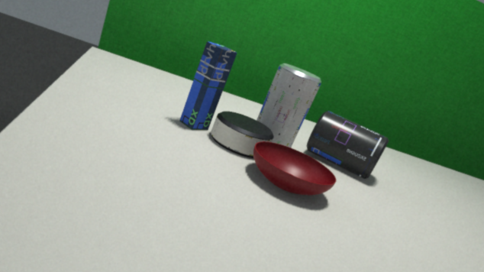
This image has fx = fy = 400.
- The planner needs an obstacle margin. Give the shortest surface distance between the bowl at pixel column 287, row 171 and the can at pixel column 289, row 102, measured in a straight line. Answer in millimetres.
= 50
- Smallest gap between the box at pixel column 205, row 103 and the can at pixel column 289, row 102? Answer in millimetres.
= 75
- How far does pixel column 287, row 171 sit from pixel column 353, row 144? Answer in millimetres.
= 150
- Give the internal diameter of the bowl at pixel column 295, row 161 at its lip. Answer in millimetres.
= 105
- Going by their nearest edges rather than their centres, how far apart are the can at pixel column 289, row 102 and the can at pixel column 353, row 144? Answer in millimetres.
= 33
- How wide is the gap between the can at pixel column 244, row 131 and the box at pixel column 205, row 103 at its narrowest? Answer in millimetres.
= 6
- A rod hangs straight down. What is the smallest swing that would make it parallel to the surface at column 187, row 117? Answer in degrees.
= 0
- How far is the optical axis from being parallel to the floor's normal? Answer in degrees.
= 74
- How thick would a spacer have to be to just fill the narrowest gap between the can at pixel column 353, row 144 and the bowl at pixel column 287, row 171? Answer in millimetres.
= 110
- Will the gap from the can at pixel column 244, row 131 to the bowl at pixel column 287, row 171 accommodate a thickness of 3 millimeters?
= yes
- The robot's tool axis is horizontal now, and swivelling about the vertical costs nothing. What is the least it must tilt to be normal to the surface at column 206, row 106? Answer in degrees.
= 0
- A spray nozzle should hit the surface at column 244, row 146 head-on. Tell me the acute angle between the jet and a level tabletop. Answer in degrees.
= 0
